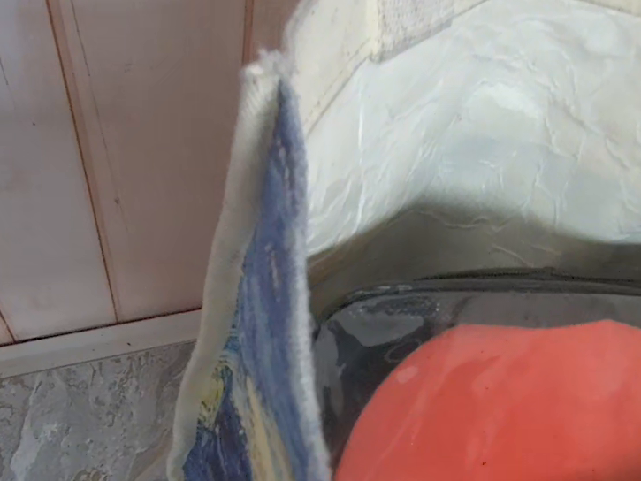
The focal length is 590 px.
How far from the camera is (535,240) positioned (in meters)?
0.273

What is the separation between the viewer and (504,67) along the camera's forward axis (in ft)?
0.720

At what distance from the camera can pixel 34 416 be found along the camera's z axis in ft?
1.094

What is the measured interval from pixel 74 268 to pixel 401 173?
0.668 ft

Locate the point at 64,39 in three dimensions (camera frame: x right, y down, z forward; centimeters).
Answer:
(-9.6, -6.8, 24.1)

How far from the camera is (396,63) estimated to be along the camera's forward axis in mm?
194

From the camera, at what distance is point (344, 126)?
18.7 centimetres

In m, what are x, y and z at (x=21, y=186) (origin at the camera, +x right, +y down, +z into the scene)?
(-0.138, -0.021, 0.286)

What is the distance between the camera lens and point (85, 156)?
0.284 m

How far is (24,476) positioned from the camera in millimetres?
316

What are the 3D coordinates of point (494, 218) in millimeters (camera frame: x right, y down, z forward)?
(78, -7, 269)

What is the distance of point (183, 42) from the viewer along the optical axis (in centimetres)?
25.6

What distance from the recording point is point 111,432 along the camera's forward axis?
335 mm

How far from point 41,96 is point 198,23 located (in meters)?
0.070
